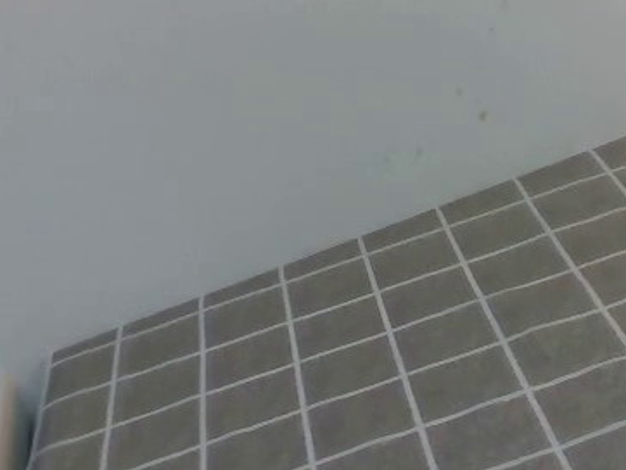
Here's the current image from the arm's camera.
Operator: Tell me which of pixel [621, 97] and pixel [389, 420] sits nearer to the lens.
Robot: pixel [389, 420]
Operator: More than 20 centimeters between the camera and pixel [215, 462]?
Robot: yes
Operator: What is the range offset of pixel [472, 101] behind pixel [405, 382]? Give it in cm.
Robot: 10.3 centimeters
Operator: what is distance of pixel [163, 120] to the camera
Give it in cm.
Robot: 55.8 centimeters
Operator: Find the distance between pixel [218, 358] and the camera. Give it in cm.
Robot: 55.3 centimeters
Operator: Could you work out the distance between pixel [218, 358] and pixel [621, 97]? Give it in cm.
Robot: 27.8 centimeters
